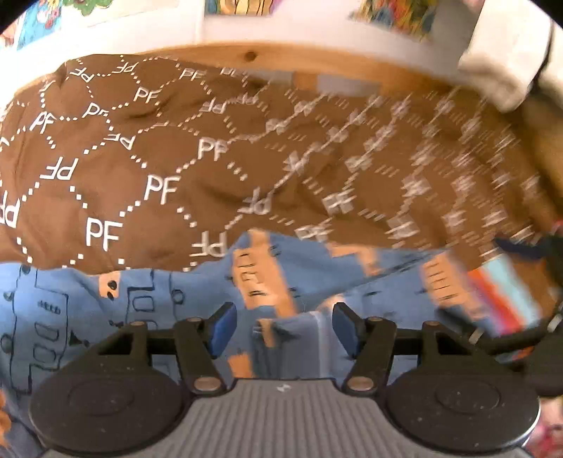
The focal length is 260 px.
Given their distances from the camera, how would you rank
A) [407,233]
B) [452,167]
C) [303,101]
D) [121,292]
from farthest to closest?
[303,101], [452,167], [407,233], [121,292]

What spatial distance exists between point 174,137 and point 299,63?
0.303 metres

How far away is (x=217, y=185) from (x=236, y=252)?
2.81 inches

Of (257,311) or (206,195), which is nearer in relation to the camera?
(257,311)

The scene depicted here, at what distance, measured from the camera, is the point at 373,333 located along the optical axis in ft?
0.275

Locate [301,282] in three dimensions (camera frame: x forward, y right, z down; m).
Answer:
(0.212, 0.015, 0.031)

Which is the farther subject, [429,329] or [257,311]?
[257,311]

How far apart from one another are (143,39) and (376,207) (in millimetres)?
504

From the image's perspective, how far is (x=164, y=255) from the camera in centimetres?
19.3

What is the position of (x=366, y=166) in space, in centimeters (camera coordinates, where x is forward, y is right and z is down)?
(30.3, 10.4, -9.6)

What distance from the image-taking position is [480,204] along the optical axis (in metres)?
0.293

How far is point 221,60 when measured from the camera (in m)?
0.351

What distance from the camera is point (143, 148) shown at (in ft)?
0.688

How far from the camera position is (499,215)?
291mm

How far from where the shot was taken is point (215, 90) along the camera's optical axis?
304 millimetres

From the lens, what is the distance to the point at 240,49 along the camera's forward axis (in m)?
0.350

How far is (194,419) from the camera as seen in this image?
46 mm

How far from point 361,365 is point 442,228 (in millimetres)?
265

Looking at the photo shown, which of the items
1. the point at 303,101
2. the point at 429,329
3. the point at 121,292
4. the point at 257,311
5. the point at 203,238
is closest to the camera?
the point at 429,329

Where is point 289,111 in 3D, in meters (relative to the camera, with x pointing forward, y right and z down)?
(0.368, 0.010, -0.204)

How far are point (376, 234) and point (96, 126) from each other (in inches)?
11.96

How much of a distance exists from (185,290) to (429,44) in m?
0.739

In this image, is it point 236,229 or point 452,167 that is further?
point 452,167
